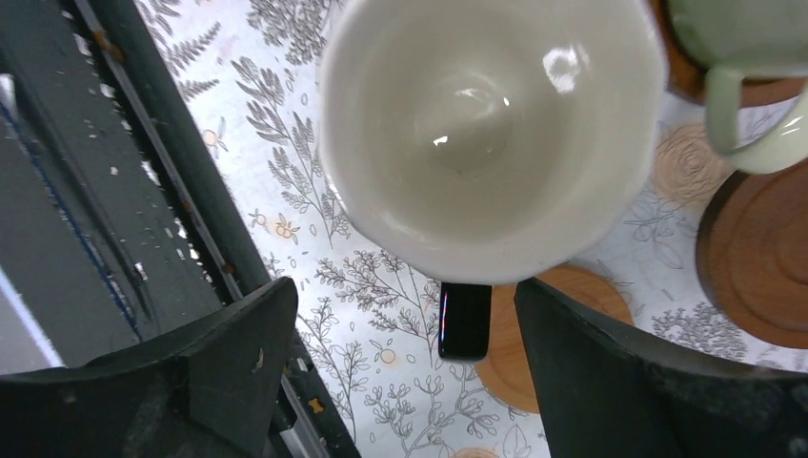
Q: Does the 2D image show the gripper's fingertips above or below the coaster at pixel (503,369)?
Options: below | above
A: above
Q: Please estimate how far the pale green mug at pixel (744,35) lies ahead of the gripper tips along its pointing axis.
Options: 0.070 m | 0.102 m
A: 0.070 m
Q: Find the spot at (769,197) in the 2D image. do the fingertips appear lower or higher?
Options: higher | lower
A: lower
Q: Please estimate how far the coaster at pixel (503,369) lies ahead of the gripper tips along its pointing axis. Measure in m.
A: 0.010 m.
